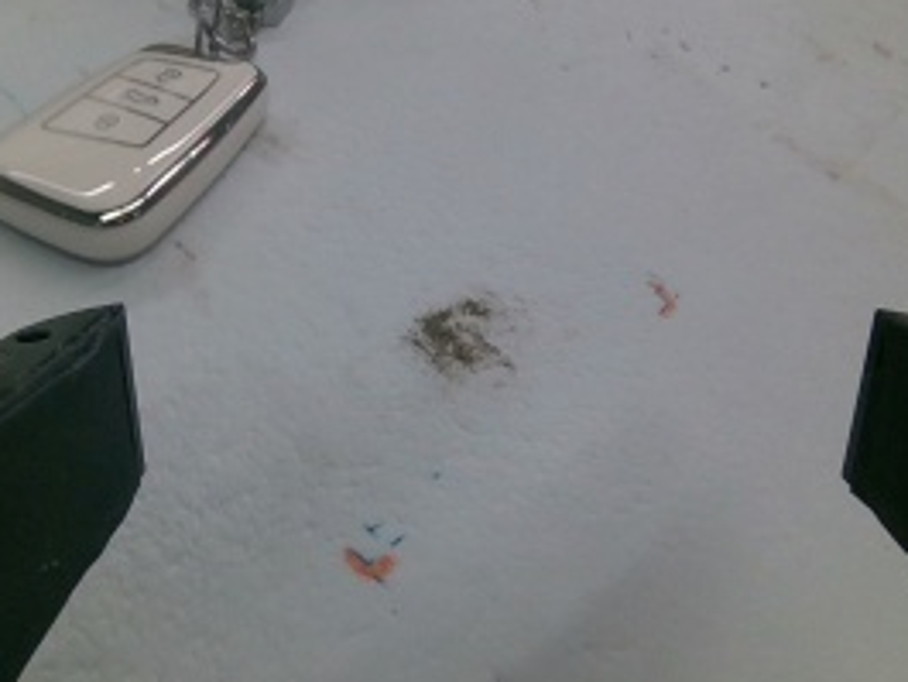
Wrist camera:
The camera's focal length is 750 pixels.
<question>How much length does the fob have?
A: 67 millimeters B: 39 millimeters C: 22 millimeters</question>
<answer>A</answer>
<question>Please tell me the depth of the fob as seen from the camera.
A: 85 millimeters B: 155 millimeters C: 524 millimeters D: 285 millimeters</question>
<answer>B</answer>
